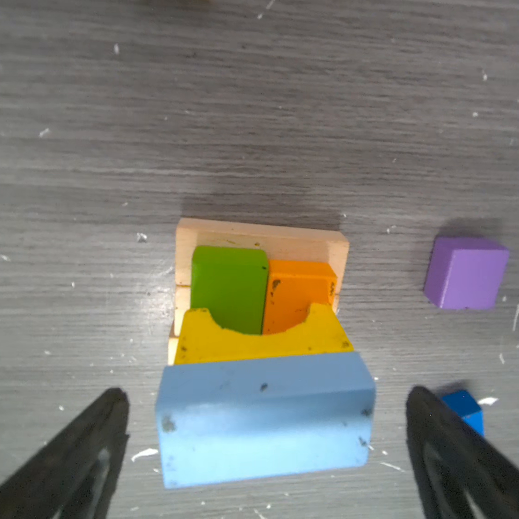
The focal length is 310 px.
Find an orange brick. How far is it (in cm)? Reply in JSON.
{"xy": [302, 284], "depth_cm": 12.3}
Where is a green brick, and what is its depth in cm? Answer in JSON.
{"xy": [228, 272], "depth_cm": 11.8}
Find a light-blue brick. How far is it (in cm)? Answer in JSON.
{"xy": [274, 416], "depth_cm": 8.3}
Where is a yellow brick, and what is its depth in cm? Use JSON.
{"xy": [207, 343], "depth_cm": 10.2}
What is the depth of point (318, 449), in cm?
8.8
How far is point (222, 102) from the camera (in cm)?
12.6
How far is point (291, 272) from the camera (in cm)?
12.4
